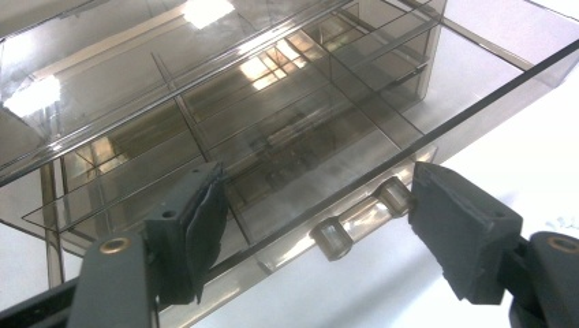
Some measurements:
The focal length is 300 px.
**Question:** As seen in the photo, which lies farther from the camera: the surface at 340,235 or the surface at 507,172?
**Answer:** That's the surface at 507,172.

**Question:** Given the surface at 473,272 and the surface at 493,186, return the one farther from the camera.
**Answer:** That would be the surface at 493,186.

**Question:** Please report the distance between the lens and the surface at 505,146.
**Answer:** About 188 mm from the camera.

**Question:** Would you say the surface at 489,279 is behind the surface at 503,164, depth-wise, from the camera's view? Write 1 for yes and 0 for no.
**Answer:** 0

**Question:** distance from the surface at 505,146 to the surface at 473,272?
**Answer:** Straight line: 161 mm.

